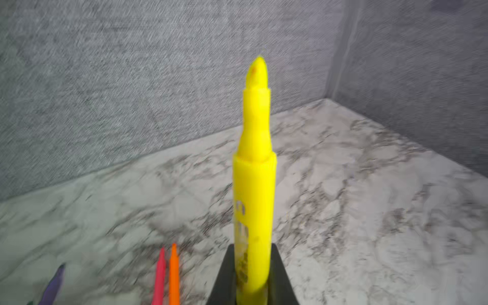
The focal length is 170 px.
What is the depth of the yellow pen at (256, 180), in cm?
5.7
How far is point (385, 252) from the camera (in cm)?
32.5
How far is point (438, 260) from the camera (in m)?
0.315
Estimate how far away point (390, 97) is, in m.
0.654
